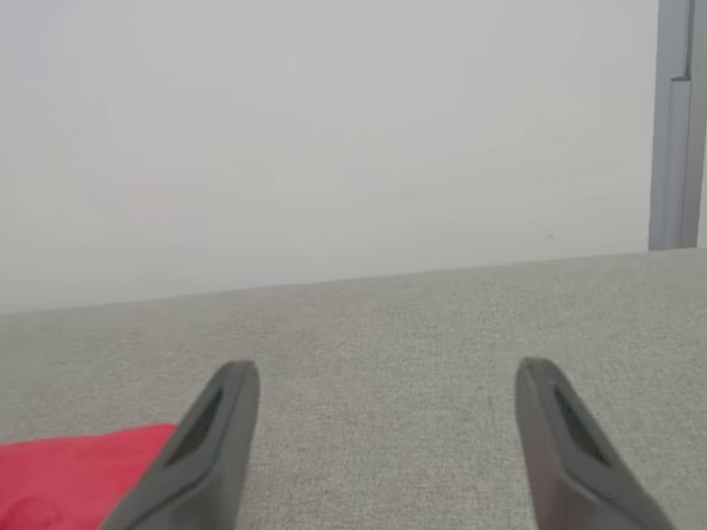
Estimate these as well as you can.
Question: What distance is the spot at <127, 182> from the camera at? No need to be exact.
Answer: About 68 centimetres.

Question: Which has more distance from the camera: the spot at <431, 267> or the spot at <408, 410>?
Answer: The spot at <431, 267>.

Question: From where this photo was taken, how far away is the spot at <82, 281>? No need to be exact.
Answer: About 74 centimetres.

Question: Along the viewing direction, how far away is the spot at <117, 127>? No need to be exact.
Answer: About 66 centimetres.

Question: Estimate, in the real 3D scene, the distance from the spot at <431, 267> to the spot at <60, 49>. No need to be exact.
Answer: About 44 centimetres.

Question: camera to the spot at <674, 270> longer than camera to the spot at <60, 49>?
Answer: Nope.

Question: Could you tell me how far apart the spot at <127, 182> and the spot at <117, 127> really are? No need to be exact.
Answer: About 6 centimetres.

